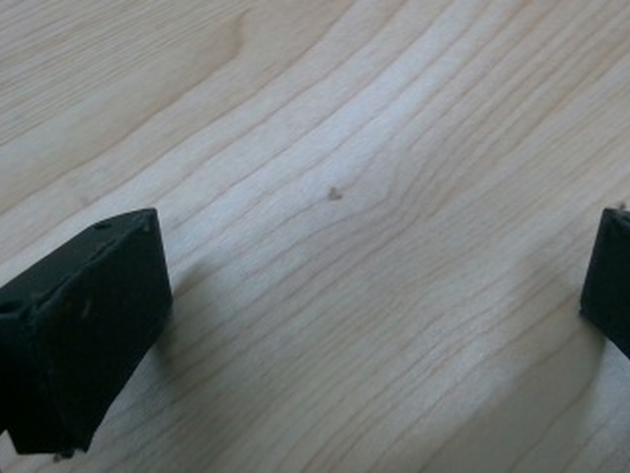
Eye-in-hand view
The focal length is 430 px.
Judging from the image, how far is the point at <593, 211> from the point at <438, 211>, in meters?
0.042
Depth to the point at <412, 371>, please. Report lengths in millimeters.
102
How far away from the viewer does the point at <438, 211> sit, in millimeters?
116
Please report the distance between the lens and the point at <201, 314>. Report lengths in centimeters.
11.1
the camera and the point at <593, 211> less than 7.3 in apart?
yep
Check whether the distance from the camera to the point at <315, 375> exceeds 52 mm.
yep
